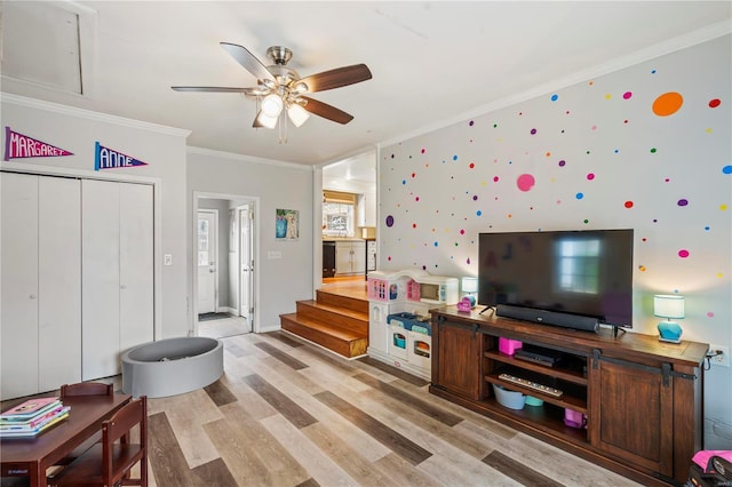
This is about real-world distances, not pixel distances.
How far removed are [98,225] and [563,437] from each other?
458 centimetres

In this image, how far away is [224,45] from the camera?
1.72m

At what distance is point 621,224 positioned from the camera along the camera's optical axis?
2.57 m

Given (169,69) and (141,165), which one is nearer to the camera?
(169,69)

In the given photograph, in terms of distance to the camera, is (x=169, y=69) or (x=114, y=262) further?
(x=114, y=262)

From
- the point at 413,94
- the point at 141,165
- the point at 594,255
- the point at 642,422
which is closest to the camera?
the point at 642,422

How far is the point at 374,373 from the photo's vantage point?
3742 mm

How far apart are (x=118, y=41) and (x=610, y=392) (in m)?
3.96

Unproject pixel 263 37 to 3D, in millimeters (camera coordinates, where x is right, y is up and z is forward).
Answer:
(-672, 1356, 2248)

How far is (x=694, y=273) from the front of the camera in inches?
89.3

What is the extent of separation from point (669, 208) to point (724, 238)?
0.34 metres

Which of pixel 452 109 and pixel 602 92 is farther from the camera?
pixel 452 109

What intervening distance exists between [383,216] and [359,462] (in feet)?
9.83

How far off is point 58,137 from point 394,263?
12.4ft

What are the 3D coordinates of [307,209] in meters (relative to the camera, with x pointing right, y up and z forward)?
(-1.03, 0.59, 5.97)

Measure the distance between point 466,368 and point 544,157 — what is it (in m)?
1.97

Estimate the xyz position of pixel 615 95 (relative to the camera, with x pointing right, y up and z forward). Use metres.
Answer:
(1.90, 1.13, 2.60)

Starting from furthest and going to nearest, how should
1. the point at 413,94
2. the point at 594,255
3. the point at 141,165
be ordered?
the point at 141,165, the point at 413,94, the point at 594,255

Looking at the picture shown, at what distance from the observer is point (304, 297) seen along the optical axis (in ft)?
19.5

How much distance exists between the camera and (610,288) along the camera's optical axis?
7.73 feet

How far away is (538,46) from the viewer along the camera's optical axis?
237 cm

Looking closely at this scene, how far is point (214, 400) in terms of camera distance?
123 inches

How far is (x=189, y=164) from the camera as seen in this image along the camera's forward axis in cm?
481
